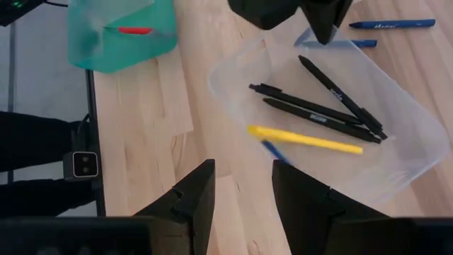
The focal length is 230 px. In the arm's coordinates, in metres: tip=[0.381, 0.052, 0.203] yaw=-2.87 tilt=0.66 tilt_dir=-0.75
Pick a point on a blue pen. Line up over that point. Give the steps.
Blue pen: at (419, 23)
Going straight down, the gripper lands at: (292, 170)
Error right in the image ≈ 0.156 m
Error up in the image ≈ 0.172 m
Image right, in the arm's axes = (cos(yaw), sin(yaw)) = (cos(-2.87), sin(-2.87)) = (-0.963, -0.268)
Image up, in the arm's axes = (-sin(yaw), cos(yaw)) = (0.268, -0.963)
Move = error right × image right + error up × image up = 0.156 × (-0.963, -0.268) + 0.172 × (0.268, -0.963) = (-0.104, -0.207) m
Goal = tip + move = (0.381, 0.052) + (-0.104, -0.207) = (0.277, -0.155) m
Length of the move = √((-0.104)² + (-0.207)²) = 0.232 m
Lined up already (within 0.02 m)? 0.232 ≥ 0.02, so no
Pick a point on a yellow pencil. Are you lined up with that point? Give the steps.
Yellow pencil: at (270, 134)
Going straight down, the gripper lands at: (292, 170)
Error right in the image ≈ -0.027 m
Error up in the image ≈ 0.050 m
Image right, in the arm's axes = (cos(yaw), sin(yaw)) = (cos(-2.87), sin(-2.87)) = (-0.963, -0.268)
Image up, in the arm's axes = (-sin(yaw), cos(yaw)) = (0.268, -0.963)
Move = error right × image right + error up × image up = -0.027 × (-0.963, -0.268) + 0.050 × (0.268, -0.963) = (0.039, -0.041) m
Goal = tip + move = (0.381, 0.052) + (0.039, -0.041) = (0.420, 0.011) m
Length of the move = √(0.039² + (-0.041)²) = 0.057 m
Lined up (within 0.02 m)? 0.057 ≥ 0.02, so no
